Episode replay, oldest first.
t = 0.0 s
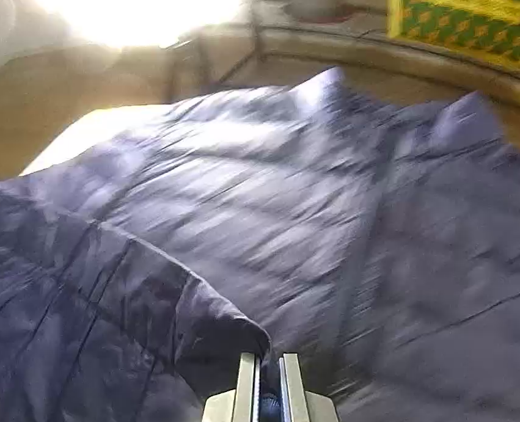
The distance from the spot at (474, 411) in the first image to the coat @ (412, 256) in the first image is 11 centimetres.
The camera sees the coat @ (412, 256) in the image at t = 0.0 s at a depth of 25 centimetres.
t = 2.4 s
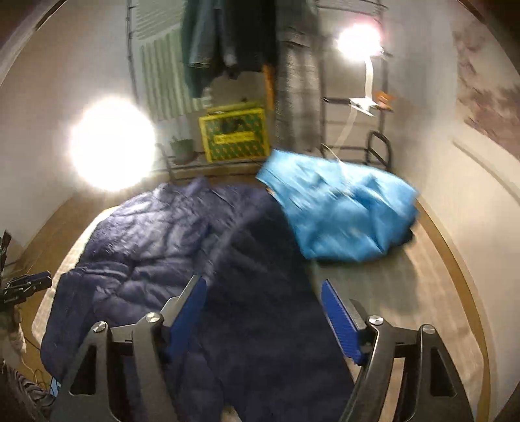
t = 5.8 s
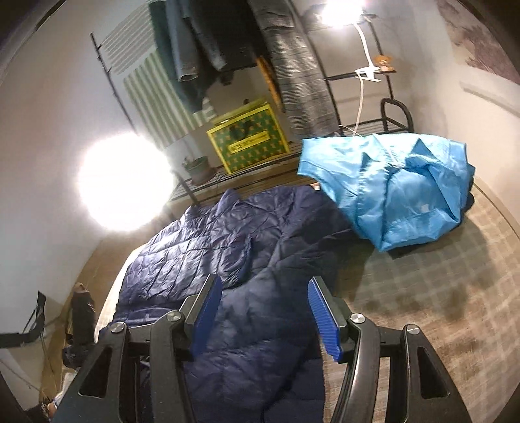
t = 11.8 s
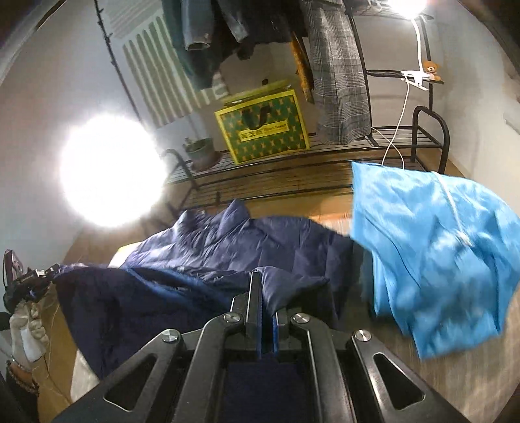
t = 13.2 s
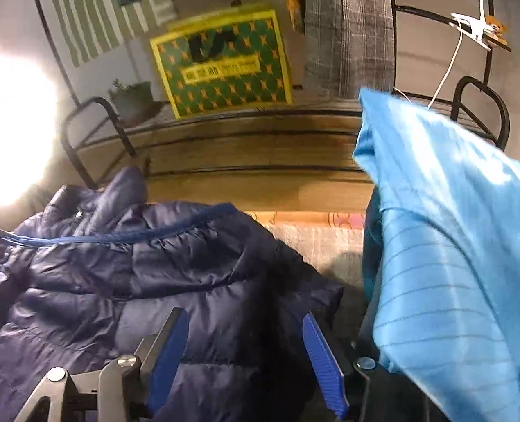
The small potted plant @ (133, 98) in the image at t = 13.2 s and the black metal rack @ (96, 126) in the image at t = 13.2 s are 25 centimetres apart.
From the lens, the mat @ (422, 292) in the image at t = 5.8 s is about 22 centimetres away.
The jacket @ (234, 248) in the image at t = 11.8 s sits 39 centimetres from the camera.
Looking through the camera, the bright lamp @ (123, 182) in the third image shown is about 63 centimetres away.
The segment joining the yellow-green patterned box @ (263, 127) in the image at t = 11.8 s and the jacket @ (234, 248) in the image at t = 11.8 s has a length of 55 centimetres.
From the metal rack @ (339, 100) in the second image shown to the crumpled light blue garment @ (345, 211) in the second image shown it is 82 centimetres.
